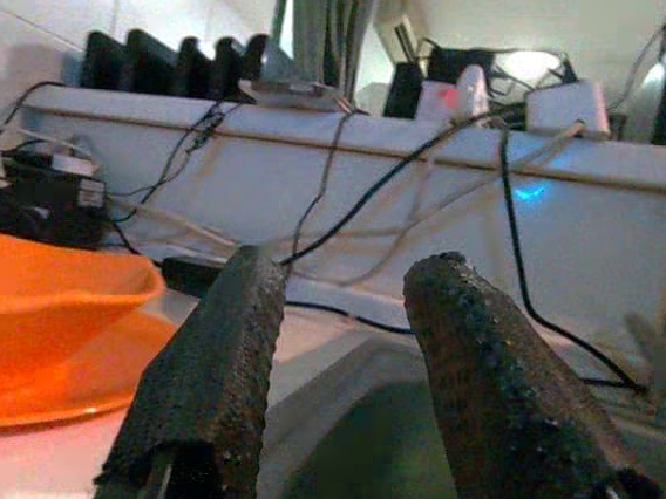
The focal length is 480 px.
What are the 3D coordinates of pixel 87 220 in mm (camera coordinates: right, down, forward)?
(-328, -38, 610)

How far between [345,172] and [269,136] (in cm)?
11.2

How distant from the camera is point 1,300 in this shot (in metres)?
0.168

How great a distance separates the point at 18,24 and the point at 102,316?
728 mm

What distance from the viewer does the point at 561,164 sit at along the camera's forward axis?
46.1 centimetres

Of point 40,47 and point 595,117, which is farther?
point 40,47

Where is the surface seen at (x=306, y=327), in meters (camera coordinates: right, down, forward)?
(-0.028, 0.080, 0.485)

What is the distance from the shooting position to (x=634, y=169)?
0.445 m

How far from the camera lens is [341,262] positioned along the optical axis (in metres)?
0.557

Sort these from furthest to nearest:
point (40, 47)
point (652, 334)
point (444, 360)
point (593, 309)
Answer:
point (40, 47), point (593, 309), point (652, 334), point (444, 360)

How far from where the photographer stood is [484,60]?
541mm

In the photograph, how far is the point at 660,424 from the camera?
403mm

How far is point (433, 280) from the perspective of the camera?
0.095m

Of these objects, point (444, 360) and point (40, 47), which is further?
point (40, 47)

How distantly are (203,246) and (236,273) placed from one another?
1.771ft

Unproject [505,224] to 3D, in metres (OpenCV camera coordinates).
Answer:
(0.176, -0.026, 0.483)

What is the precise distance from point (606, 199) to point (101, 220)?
1.992 feet

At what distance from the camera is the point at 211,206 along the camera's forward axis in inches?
23.86

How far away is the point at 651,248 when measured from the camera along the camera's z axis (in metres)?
0.449

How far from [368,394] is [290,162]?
0.311 m

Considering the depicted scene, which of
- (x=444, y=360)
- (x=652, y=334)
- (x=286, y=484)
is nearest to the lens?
(x=444, y=360)

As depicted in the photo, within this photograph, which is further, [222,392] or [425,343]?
[425,343]

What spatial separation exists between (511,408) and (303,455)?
0.674 ft
